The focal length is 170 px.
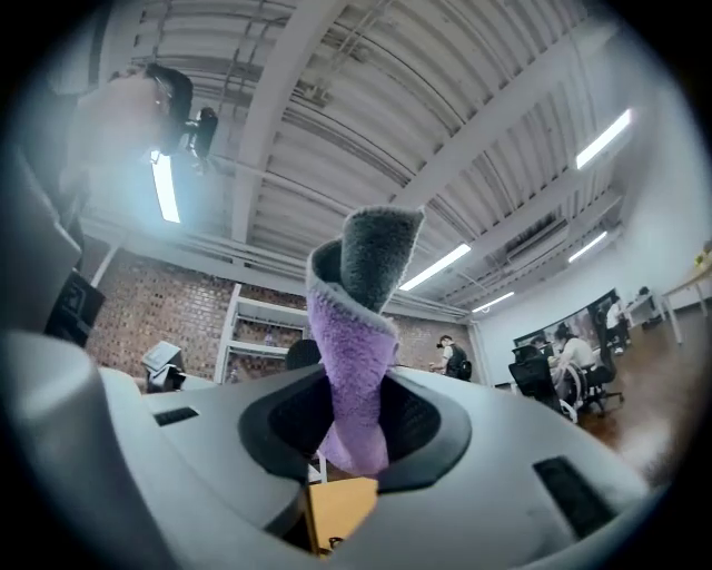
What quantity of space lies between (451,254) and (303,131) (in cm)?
205.0

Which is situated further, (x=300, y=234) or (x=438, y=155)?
(x=300, y=234)

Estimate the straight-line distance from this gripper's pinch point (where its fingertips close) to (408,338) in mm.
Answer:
3595

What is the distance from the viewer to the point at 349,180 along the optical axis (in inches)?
66.25

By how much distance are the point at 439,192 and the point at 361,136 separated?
3.718ft

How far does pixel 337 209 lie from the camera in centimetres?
199.3

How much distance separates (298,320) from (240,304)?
69.7 centimetres

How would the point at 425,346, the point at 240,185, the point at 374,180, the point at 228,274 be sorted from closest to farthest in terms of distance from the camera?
the point at 240,185 → the point at 374,180 → the point at 228,274 → the point at 425,346

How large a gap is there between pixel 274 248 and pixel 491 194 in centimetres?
328.0

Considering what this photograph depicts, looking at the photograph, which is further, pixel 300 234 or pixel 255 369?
pixel 300 234

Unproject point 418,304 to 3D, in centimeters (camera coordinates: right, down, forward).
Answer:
(134.9, 54.9, 352.4)

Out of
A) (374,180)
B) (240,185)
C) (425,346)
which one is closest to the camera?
(240,185)

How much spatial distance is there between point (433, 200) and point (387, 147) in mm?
893

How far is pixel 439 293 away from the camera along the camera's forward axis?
4117 mm

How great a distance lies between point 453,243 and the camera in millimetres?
2552

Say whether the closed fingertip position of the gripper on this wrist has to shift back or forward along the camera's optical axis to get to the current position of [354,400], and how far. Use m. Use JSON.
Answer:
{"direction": "back", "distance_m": 0.020}

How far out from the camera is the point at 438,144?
131.3cm

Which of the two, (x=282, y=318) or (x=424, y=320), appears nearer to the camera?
(x=282, y=318)

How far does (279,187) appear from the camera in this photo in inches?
65.44

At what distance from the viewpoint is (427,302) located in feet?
11.472

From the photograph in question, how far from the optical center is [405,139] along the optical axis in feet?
4.271

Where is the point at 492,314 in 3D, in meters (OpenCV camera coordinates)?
(3.776, 0.982, 3.884)

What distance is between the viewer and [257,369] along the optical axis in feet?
5.617

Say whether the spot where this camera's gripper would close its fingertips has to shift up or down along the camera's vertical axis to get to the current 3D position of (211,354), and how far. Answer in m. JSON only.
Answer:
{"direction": "down", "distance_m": 0.828}

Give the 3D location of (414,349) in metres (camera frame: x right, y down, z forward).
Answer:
(1.193, 1.460, 3.255)

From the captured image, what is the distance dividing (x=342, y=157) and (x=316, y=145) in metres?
0.280

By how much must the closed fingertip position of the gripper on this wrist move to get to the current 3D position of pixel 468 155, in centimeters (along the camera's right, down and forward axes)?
(103.8, -120.4, 105.3)
